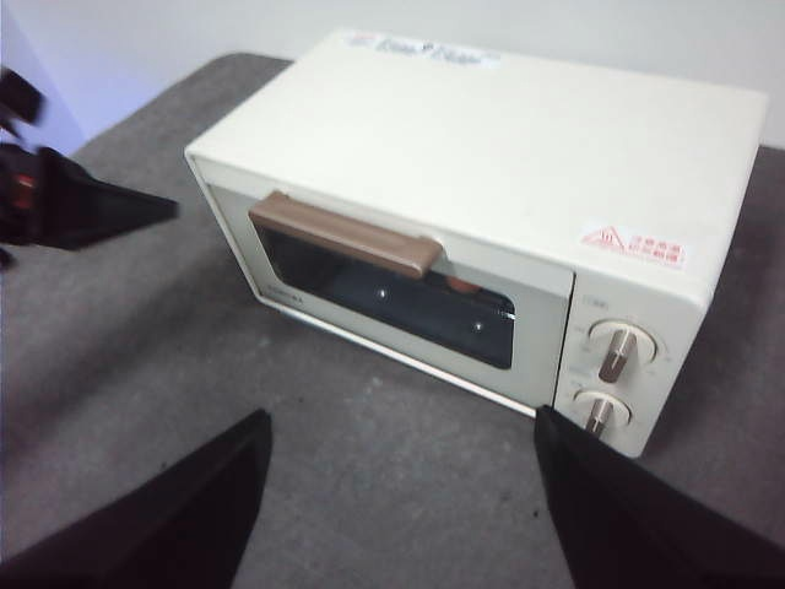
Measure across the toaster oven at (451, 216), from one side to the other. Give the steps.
Real span ≈ 26.9 cm
Opposite edges: (394, 359), (516, 56)
Apparent span = √((516 − 394)² + (359 − 56)²) = 327 px
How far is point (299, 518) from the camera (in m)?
0.423
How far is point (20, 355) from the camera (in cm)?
56.4
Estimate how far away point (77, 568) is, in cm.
6.7
